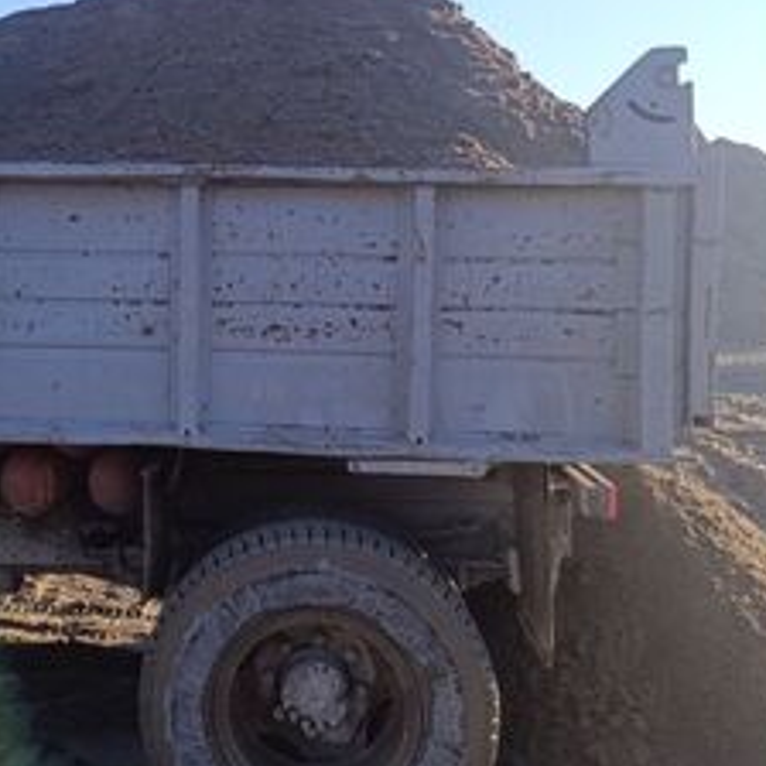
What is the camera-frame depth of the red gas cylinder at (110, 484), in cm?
459.0
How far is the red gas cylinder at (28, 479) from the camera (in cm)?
456.2
